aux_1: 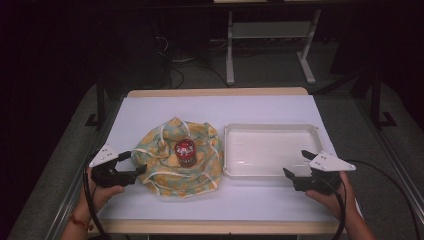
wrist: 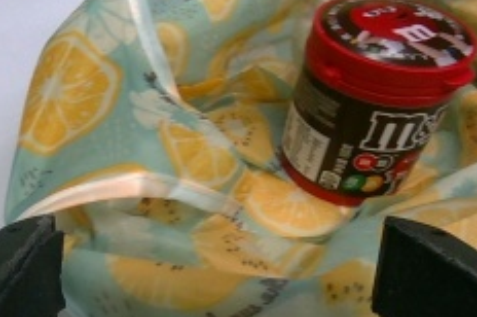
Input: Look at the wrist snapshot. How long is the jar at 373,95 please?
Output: 9.0 cm
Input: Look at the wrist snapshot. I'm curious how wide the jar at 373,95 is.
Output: 5.9 cm
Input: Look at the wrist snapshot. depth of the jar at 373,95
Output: 17.0 cm
